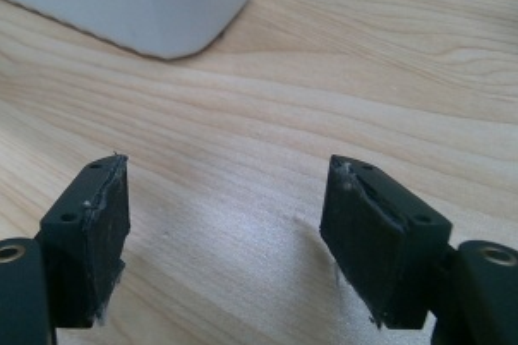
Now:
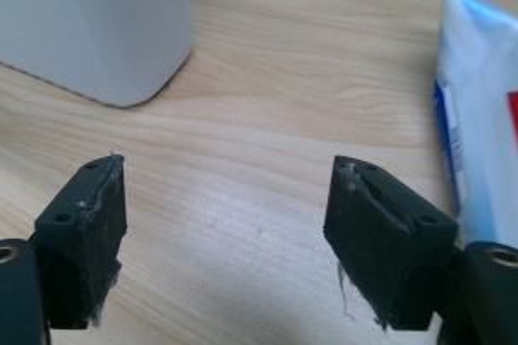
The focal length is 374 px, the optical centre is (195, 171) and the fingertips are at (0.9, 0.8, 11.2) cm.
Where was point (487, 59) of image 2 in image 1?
out of view
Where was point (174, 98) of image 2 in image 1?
[231, 52]
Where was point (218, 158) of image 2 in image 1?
[295, 130]
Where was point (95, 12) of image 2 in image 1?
out of view
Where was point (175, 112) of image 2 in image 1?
[235, 69]
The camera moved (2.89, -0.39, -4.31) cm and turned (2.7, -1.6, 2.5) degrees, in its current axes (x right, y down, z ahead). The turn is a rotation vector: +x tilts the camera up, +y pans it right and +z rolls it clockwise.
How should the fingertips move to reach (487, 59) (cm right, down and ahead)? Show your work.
Same point in image 1: out of view, so can't triangulate
Depth by eye ≈ 15.2 cm
Right of the camera = (x − centre x) × depth / focal length = (487 − 195) × 15.2 / 374 = 11.9 cm
Down from the camera = (y − centre y) × depth / focal length = (59 − 171) × 15.2 / 374 = -4.6 cm
Offset = (right, down, depth) − fingertips = (11.9, -4.6, 15.2) − (0.9, 0.8, 11.2) = (11.0, -5.4, 4.0) cm
Is that point where the fingertips would close? no
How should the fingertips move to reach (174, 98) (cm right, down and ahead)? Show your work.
Same point in image 1: (231, 52)
Lens distortion: small
With the camera's turn undone = (231, 52) rotated by (-2.7, 1.6, -2.5) degrees = (236, 69)
Shift in x = 236 − 174 = 62 px
Pixels from centre = 236 − 195 = 41 px
Depth = (focal length × move right − pixels from centre × move ahead) / shift = (374 × 2.89 − 41 × (-4.31)) / 62 = (1080.86 − (-176.71)) / 62 = 1257.57 / 62 = 20.3 cm
Right of the camera = (x − centre x) × depth / focal length = (174 − 195) × 20.3 / 374 = -1.1 cm
Down from the camera = (y − centre y) × depth / focal length = (98 − 171) × 20.3 / 374 = -4.0 cm
Offset = (right, down, depth) − fingertips = (-1.1, -4.0, 20.3) − (0.9, 0.8, 11.2) = (-2.0, -4.8, 9.1) cm
Is that point where the fingertips would close? no
